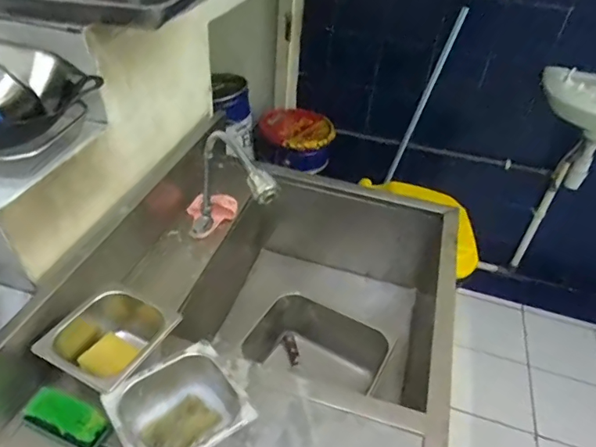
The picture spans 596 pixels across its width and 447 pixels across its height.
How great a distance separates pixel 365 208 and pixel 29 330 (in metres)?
0.887

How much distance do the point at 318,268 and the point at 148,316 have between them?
71.2 centimetres

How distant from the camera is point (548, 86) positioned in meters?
1.580

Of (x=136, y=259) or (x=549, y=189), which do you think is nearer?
(x=136, y=259)

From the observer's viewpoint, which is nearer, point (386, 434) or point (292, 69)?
point (386, 434)

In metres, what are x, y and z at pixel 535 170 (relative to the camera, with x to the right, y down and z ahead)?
(0.972, -0.216, 1.960)

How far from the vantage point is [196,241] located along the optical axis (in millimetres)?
1135

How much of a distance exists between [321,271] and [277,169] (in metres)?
0.353

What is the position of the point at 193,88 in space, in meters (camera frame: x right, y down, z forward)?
(-0.267, -0.345, 1.224)

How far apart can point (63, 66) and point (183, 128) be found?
408 millimetres

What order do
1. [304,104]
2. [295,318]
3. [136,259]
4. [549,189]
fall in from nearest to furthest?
[136,259] → [295,318] → [549,189] → [304,104]

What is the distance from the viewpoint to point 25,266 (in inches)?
32.05

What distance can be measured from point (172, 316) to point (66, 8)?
1.808ft

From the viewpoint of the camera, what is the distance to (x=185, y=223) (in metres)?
1.193

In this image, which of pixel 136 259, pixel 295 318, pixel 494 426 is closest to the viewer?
pixel 136 259

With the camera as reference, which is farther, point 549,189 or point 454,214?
point 549,189

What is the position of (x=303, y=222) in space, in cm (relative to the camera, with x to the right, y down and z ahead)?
(1.8, -0.4, 146.9)

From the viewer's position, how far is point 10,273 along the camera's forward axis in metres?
0.831

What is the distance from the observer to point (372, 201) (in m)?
1.363

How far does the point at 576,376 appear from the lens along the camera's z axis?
6.368ft

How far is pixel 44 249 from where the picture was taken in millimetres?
856

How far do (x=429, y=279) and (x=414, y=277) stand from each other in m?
0.045

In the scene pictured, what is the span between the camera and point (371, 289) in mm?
1455
